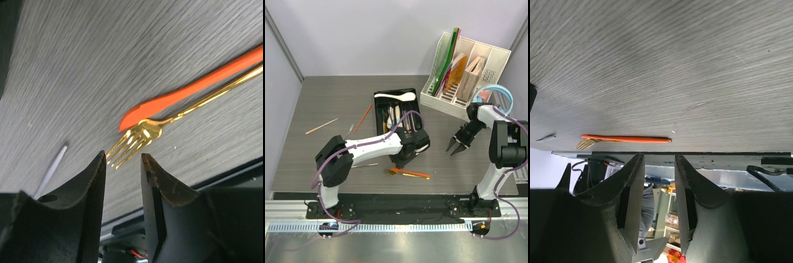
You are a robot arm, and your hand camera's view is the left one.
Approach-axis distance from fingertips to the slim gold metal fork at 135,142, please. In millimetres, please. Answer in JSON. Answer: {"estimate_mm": 40}
